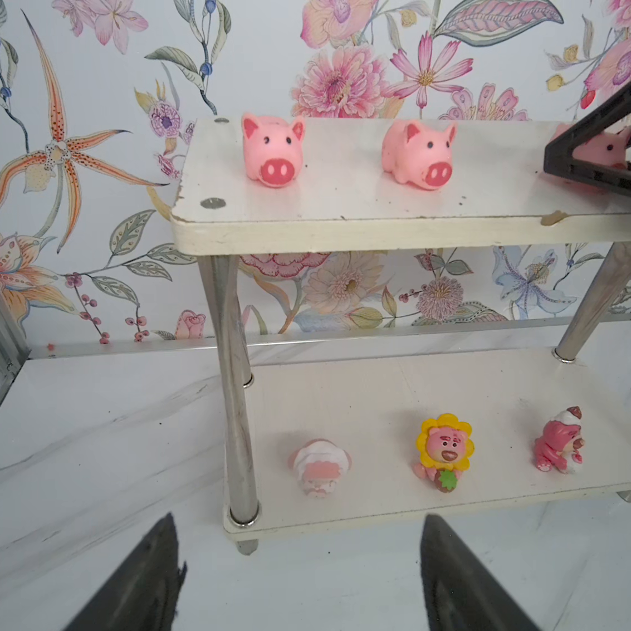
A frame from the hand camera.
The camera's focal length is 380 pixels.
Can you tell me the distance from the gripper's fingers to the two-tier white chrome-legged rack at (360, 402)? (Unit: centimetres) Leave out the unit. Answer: 37.3
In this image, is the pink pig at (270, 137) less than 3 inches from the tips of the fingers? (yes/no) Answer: no
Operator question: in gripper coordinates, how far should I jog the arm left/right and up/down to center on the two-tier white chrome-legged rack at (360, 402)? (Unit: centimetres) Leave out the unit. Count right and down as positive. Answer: 7.2, 19.8
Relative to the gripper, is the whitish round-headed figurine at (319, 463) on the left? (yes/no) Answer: no
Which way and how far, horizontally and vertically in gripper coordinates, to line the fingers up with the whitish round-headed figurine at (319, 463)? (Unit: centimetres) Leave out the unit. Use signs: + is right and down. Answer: 1.6, 16.8
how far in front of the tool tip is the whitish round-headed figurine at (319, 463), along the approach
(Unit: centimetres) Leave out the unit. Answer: 18.7
